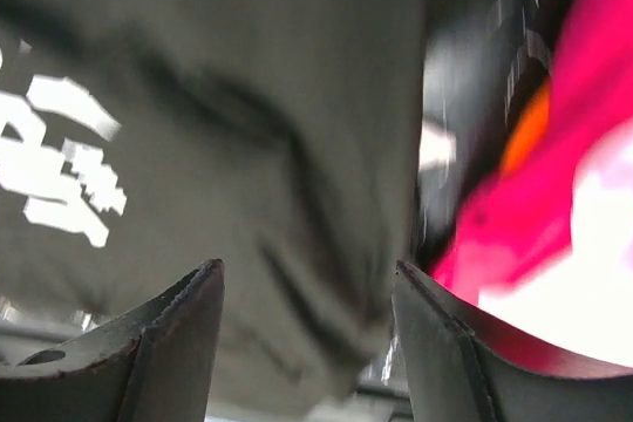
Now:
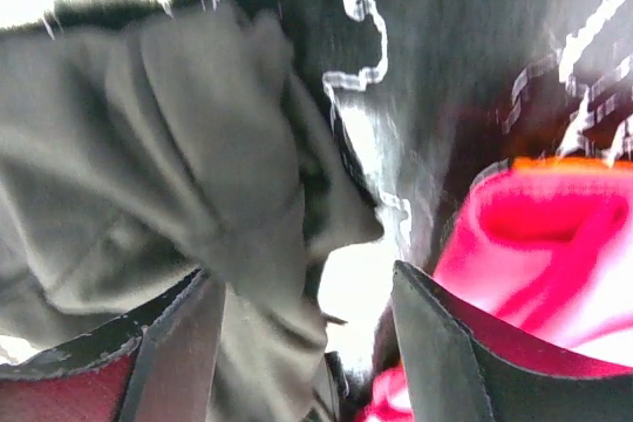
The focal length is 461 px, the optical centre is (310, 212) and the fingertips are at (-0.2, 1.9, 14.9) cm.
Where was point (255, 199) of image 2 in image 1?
out of view
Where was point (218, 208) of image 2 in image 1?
out of view
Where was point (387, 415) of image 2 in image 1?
[483, 229]
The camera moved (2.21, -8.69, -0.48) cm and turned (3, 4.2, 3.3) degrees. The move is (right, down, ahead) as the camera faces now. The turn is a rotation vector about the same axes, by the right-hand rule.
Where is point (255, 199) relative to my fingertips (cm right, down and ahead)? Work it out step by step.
Match in image 1: out of view, so can't triangulate
Estimated depth ~ 14.4 cm
Right of the camera = (x - centre x) * depth / focal length = (255 - 310) * 14.4 / 461 = -1.7 cm
Down from the camera = (y - centre y) * depth / focal length = (199 - 212) * 14.4 / 461 = -0.4 cm
From the fingertips = (right, down, depth) - fingertips = (-1.7, -0.4, 14.4) - (-0.2, 1.9, 14.9) = (-1.5, -2.3, -0.5) cm
Between the fingers? no
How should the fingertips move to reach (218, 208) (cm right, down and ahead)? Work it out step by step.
Match in image 1: out of view, so can't triangulate
Estimated depth ~ 14.5 cm
Right of the camera = (x - centre x) * depth / focal length = (218 - 310) * 14.5 / 461 = -2.9 cm
Down from the camera = (y - centre y) * depth / focal length = (208 - 212) * 14.5 / 461 = -0.1 cm
From the fingertips = (right, down, depth) - fingertips = (-2.9, -0.1, 14.5) - (-0.2, 1.9, 14.9) = (-2.7, -2.0, -0.4) cm
Between the fingers? maybe
